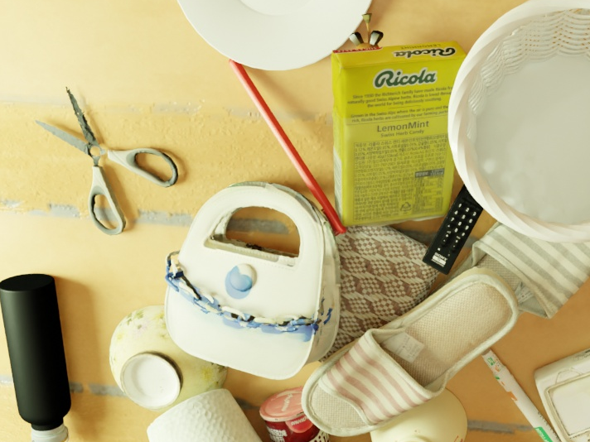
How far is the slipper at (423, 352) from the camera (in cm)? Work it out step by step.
Edges: (308, 419), (513, 293)
True size across the line of sight ~ 25.3 cm
Apparent size = sqrt((513 - 308)**2 + (419 - 293)**2) = 241 px
Focal length ~ 760 px
Depth = focal length * true size / apparent size = 760 * 25.3 / 241 = 79.8 cm
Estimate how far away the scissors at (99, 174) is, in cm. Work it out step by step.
Edges: (35, 122), (126, 221)
True size across the line of sight ~ 14.8 cm
Apparent size = sqrt((126 - 35)**2 + (221 - 122)**2) = 134 px
Depth = focal length * true size / apparent size = 760 * 14.8 / 134 = 83.9 cm
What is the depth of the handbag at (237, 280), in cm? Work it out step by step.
Edges: (260, 181), (260, 377)
True size across the line of sight ~ 20.7 cm
Apparent size = 377 - 181 = 196 px
Depth = focal length * true size / apparent size = 760 * 20.7 / 196 = 80.3 cm
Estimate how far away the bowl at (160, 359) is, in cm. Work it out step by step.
Edges: (129, 313), (209, 391)
True size across the line of sight ~ 13.0 cm
Apparent size = sqrt((209 - 129)**2 + (391 - 313)**2) = 112 px
Depth = focal length * true size / apparent size = 760 * 13.0 / 112 = 88.2 cm
